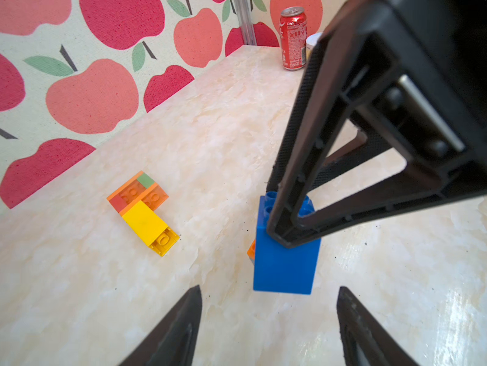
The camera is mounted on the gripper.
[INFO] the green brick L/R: left
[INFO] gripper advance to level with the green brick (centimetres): 23.1
